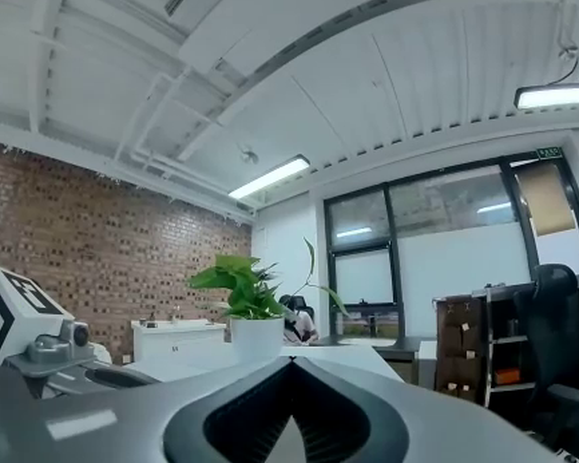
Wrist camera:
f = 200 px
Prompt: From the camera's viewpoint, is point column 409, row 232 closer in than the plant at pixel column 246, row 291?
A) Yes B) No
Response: B) No

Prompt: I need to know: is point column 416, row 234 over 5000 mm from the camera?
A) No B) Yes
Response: A) No

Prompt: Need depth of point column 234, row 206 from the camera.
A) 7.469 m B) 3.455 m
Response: B) 3.455 m

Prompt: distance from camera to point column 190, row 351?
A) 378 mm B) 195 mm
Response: A) 378 mm

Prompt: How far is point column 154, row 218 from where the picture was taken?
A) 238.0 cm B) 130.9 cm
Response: A) 238.0 cm

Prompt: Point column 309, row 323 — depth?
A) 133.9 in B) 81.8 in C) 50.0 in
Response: B) 81.8 in

